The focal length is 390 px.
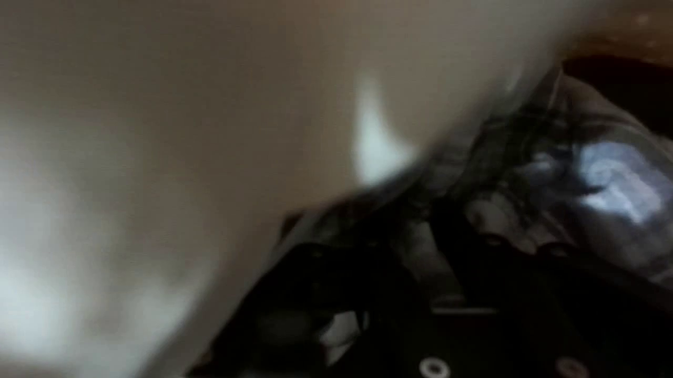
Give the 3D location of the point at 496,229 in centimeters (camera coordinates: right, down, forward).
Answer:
(5.7, 1.4, 14.0)

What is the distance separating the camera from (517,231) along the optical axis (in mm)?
140

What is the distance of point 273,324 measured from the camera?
0.332 ft

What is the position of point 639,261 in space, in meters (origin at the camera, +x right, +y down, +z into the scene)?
(0.096, 0.023, 0.123)

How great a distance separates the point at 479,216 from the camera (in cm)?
14.7

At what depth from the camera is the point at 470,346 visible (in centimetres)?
8.3

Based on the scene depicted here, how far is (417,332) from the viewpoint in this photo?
0.078 metres

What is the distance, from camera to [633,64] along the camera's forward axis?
0.978 ft

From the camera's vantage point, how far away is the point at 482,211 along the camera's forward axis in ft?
0.468

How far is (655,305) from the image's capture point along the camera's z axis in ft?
0.323

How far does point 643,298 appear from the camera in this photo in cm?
10.1
